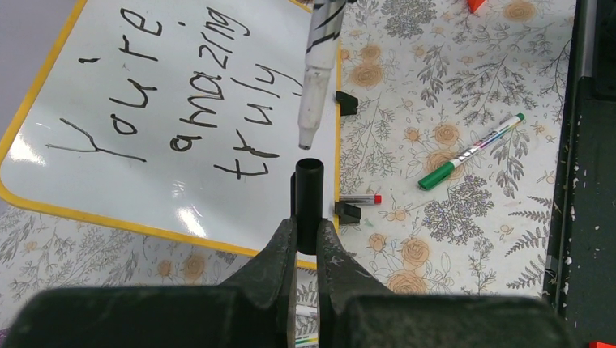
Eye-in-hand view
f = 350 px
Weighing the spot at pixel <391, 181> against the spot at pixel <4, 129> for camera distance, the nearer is the spot at pixel <391, 181>.
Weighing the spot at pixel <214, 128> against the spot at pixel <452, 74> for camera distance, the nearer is the spot at pixel <214, 128>.
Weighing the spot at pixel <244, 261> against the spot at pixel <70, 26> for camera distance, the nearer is the spot at pixel <70, 26>.
